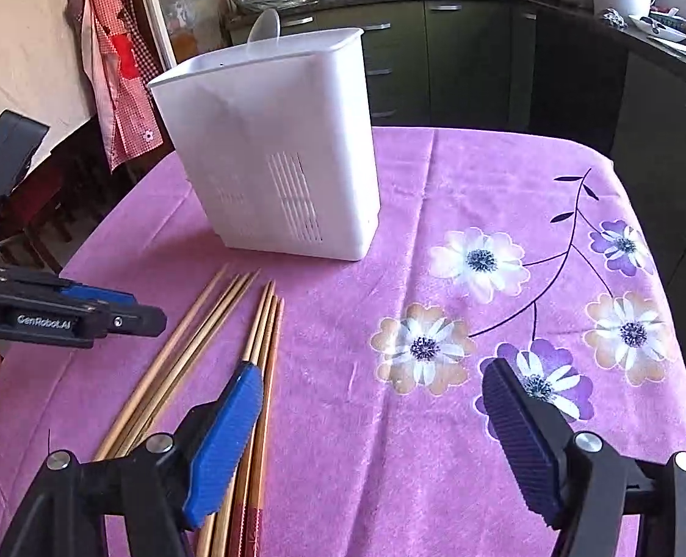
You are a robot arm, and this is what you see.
Q: Camera distance of the point at (207, 55)?
A. 241 mm B. 117 mm C. 1025 mm D. 497 mm
A: A.
Q: Measure the pale spoon seen at (267, 25) to the round table seen at (493, 176), straight line.
A. 243 mm B. 144 mm
A: A.
Q: How far is the point at (532, 315) from where the picture was taken?
A. 221 mm B. 123 mm
A: A.
Q: Let me know the depth of the chopsticks seen at (256, 346).
A. 496 mm B. 240 mm C. 116 mm
A: B.
Q: The pale spoon seen at (267, 25) — depth?
A. 217 mm B. 109 mm C. 431 mm
A: A.
Q: How far from the camera would you say the round table seen at (493, 176) is?
A. 331 mm B. 618 mm
A: A.
Q: I need to know: is the holder seen at (279, 140) over 380 mm from the camera?
A. No B. Yes
A: A.
